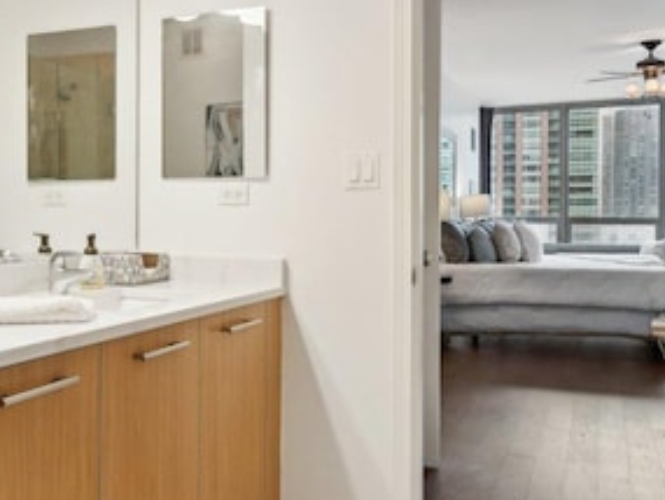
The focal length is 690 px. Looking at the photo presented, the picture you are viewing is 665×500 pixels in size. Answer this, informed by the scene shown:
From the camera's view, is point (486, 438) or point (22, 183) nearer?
point (22, 183)

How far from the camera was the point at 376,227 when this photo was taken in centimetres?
201

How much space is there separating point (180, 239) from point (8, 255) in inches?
20.9

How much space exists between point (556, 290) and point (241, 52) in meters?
3.67

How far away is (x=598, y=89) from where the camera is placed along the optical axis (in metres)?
8.08

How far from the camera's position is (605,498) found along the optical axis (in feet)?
8.45

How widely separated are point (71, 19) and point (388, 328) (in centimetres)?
137

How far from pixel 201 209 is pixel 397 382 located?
32.8 inches

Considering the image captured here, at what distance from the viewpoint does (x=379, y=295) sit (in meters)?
2.02

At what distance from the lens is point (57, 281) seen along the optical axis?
79.3 inches

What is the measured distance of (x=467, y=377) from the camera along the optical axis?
14.6 ft

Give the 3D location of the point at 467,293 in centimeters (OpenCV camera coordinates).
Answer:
(101, 32, 528)

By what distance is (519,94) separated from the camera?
8.31m

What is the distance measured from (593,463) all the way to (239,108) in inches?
80.8

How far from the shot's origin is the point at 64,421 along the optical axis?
1.26m

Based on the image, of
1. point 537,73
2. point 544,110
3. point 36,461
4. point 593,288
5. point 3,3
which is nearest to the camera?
point 36,461

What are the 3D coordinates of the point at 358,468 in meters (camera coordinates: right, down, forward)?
(0.07, 0.64, 2.07)

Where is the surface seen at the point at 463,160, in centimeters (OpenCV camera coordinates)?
(174, -122, 930)

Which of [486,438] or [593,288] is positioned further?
[593,288]

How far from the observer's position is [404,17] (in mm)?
1949

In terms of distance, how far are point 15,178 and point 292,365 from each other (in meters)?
0.99

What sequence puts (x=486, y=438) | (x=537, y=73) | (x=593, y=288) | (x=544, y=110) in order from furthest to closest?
(x=544, y=110) > (x=537, y=73) > (x=593, y=288) > (x=486, y=438)

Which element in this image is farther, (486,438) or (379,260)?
(486,438)
